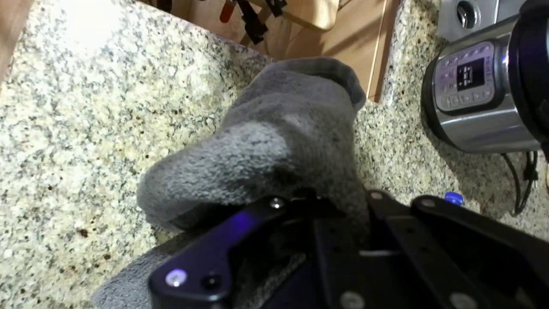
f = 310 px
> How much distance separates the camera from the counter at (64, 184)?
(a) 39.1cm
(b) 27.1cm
(a) 39.1cm
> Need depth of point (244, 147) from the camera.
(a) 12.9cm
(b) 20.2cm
(a) 12.9cm
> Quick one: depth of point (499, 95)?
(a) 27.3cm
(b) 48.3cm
(b) 48.3cm
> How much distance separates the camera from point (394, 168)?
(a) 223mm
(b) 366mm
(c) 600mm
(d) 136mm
(c) 600mm
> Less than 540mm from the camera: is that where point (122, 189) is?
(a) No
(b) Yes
(b) Yes
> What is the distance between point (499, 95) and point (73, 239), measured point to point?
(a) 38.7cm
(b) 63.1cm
(b) 63.1cm
